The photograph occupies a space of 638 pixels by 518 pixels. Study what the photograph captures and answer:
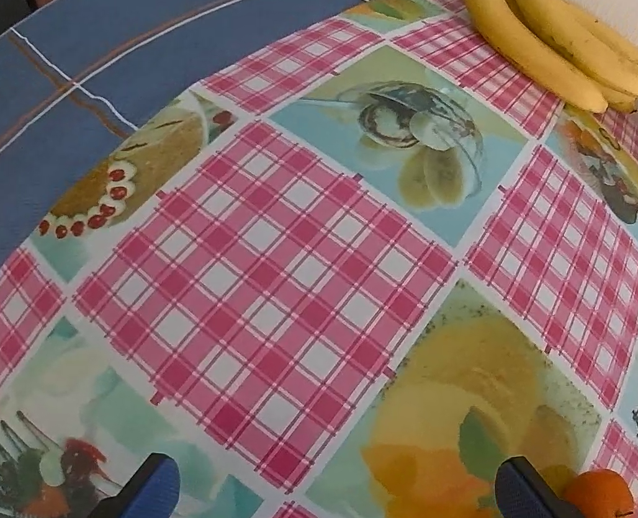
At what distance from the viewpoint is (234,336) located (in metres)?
0.141

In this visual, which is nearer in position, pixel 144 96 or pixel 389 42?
pixel 144 96

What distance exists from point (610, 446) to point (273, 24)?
33.3 centimetres

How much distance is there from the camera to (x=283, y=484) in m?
0.119

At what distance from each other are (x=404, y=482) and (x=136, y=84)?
25.1 centimetres

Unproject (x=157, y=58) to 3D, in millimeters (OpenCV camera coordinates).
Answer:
(-101, -135, 206)

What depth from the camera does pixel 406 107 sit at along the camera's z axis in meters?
0.207

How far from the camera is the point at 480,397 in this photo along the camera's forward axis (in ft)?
0.470

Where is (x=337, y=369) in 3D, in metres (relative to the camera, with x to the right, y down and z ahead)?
(0.007, 0.042, 0.141)

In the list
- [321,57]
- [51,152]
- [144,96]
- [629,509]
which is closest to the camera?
[629,509]

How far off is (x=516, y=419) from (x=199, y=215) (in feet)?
0.545

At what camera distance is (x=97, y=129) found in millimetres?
177

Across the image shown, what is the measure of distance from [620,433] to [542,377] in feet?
0.231

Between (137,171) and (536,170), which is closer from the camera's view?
(137,171)

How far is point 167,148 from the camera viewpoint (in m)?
0.175

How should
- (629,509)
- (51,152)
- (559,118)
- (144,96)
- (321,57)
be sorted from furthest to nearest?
(559,118) > (321,57) > (144,96) > (51,152) > (629,509)

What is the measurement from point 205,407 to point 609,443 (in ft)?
0.664

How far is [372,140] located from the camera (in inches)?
7.52

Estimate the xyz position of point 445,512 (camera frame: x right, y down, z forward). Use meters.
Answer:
(0.051, 0.099, 0.121)

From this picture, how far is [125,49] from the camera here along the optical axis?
0.210 meters

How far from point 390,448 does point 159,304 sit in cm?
10.7

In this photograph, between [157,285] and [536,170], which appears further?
[536,170]

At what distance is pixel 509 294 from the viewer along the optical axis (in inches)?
6.51
